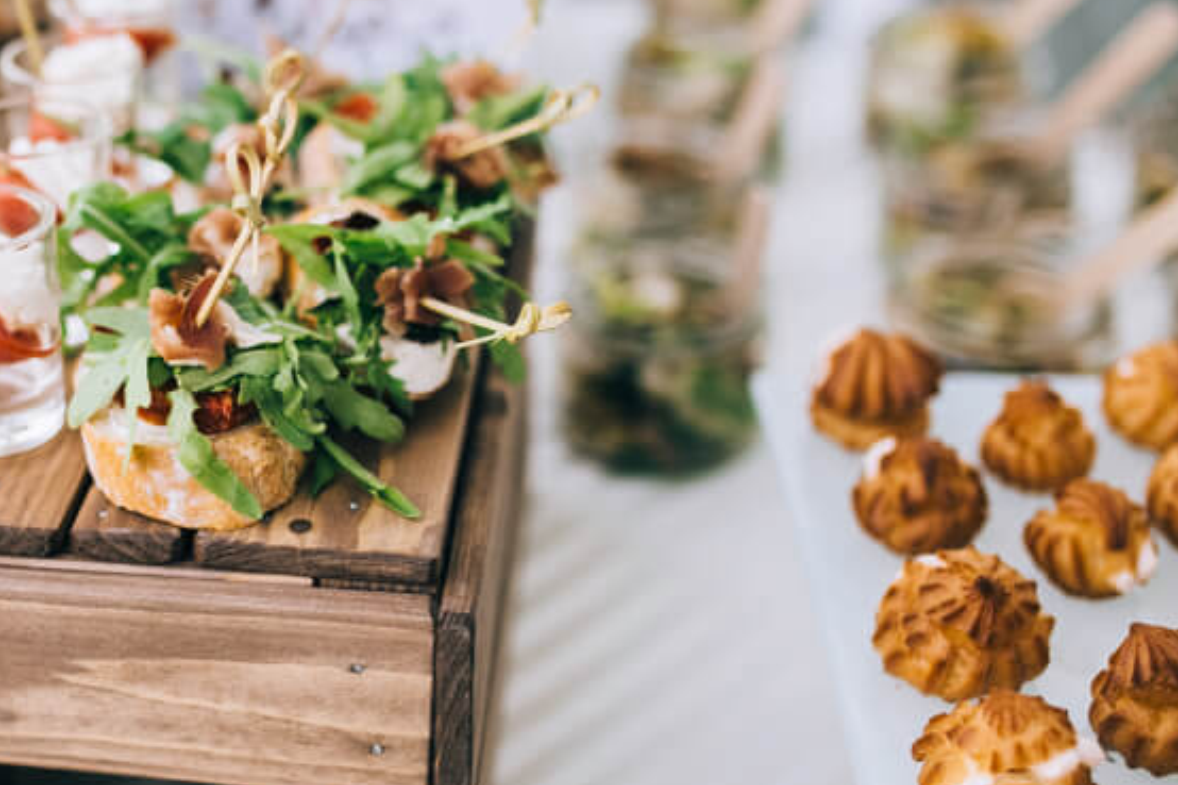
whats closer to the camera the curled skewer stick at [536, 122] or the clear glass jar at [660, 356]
The closer one is the curled skewer stick.

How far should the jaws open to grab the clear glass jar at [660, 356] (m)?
0.064 m or so.

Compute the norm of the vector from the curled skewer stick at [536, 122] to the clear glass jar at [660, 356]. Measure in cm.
Estimated: 18.4 cm.

